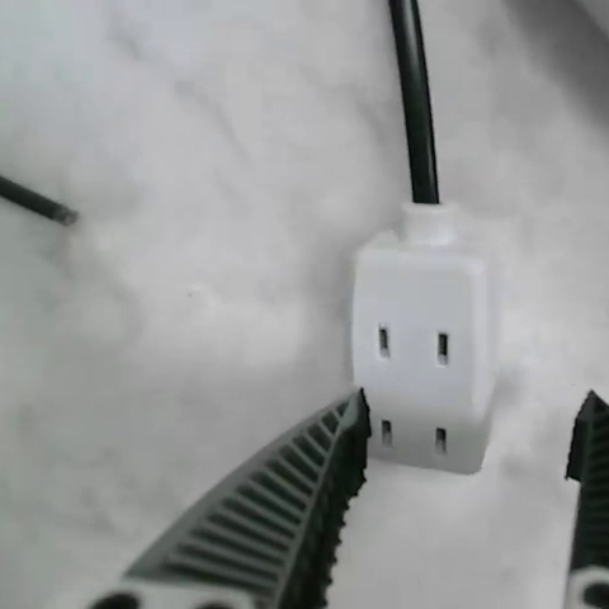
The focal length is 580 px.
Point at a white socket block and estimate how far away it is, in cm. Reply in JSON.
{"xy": [421, 331], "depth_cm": 10.9}
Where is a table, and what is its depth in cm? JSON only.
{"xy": [145, 330], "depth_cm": 12.2}
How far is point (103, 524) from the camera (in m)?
0.147
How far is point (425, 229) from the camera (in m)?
0.105
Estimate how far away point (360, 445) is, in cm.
11.9
